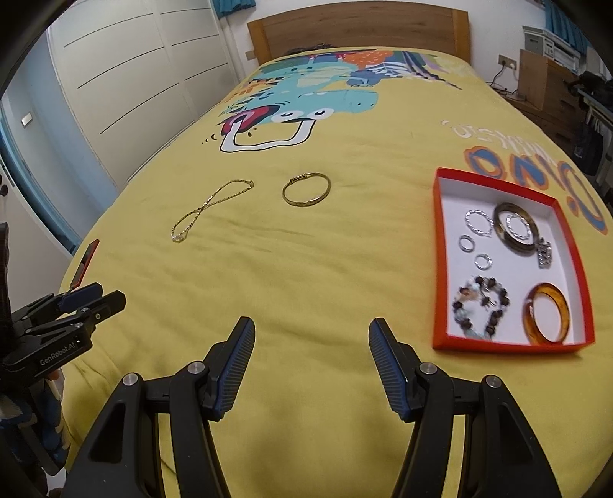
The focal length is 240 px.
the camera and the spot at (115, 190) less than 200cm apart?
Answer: yes
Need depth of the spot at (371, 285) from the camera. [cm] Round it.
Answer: 22cm
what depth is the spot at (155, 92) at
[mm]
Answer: 831mm
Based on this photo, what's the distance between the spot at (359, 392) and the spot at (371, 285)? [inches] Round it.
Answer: 4in
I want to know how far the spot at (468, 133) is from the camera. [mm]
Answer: 351mm
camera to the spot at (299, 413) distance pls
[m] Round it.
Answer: 0.16m
